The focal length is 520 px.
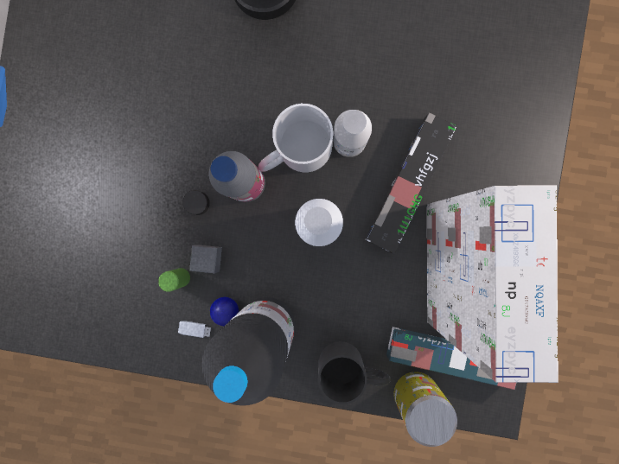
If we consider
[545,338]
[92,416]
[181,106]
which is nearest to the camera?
[545,338]

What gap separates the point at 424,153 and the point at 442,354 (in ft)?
0.95

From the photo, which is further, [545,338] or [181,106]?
[181,106]

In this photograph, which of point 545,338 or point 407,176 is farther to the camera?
point 407,176

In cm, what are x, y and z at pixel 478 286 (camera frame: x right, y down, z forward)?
(16.9, 5.5, 52.3)

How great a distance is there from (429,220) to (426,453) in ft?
3.79

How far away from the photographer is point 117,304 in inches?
31.54

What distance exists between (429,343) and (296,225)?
27.1 centimetres

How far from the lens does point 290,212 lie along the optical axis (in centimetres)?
79.3

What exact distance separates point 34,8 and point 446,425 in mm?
857

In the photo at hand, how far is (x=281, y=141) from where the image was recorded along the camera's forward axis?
790mm

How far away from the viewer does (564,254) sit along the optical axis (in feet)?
5.38

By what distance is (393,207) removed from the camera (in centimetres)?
74.7

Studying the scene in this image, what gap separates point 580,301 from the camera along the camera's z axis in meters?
1.64

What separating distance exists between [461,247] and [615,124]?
1357 millimetres

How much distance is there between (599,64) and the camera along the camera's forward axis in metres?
1.64

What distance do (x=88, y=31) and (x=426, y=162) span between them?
21.81 inches

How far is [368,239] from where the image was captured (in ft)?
2.45

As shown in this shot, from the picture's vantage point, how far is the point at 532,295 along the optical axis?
470 millimetres

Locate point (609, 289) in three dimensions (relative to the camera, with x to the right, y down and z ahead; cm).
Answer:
(93.7, 17.8, 163.5)

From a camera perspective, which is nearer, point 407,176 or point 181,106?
point 407,176

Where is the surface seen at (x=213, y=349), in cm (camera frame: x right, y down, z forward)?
(-10.1, 12.3, 54.5)

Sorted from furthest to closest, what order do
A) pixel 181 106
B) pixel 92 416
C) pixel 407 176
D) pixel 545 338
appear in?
pixel 92 416 → pixel 181 106 → pixel 407 176 → pixel 545 338
